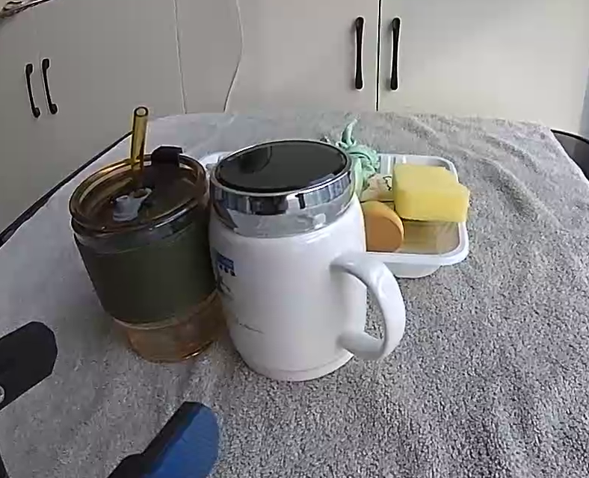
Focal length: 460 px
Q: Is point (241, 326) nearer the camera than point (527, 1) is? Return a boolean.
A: true
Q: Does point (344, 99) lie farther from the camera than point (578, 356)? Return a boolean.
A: true
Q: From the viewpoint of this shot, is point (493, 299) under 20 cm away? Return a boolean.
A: false
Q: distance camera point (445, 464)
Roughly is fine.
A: 20 cm
